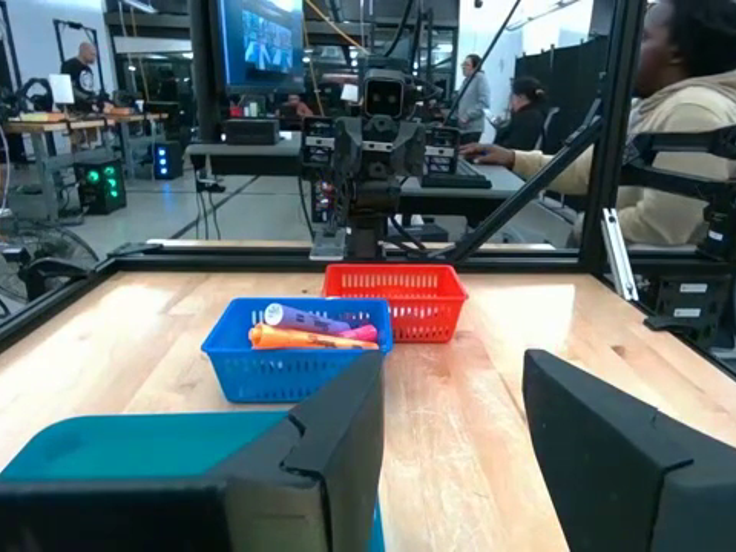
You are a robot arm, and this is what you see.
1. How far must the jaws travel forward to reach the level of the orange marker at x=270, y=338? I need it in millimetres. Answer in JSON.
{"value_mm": 270}
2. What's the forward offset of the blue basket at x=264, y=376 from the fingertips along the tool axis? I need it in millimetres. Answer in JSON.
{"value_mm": 248}
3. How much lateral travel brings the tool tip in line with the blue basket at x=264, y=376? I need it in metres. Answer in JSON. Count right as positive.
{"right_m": -0.121}
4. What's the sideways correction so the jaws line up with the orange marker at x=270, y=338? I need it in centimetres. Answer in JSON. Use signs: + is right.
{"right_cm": -11.9}
